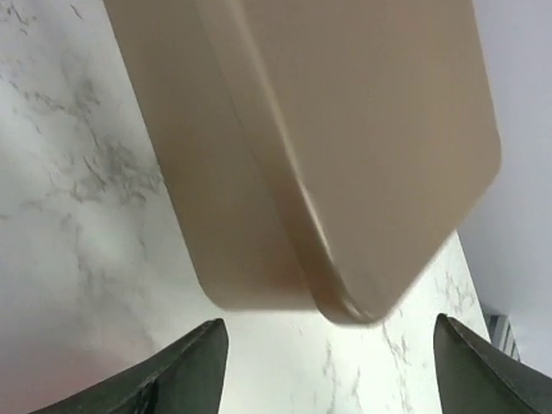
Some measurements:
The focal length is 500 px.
Determine the left-right offset of the tan box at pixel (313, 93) from the fingertips. I need it in cm. left by 0.4 cm
Tell me the along-axis distance from the gripper's tips to the tan box. I need it in cm. about 5.1 cm
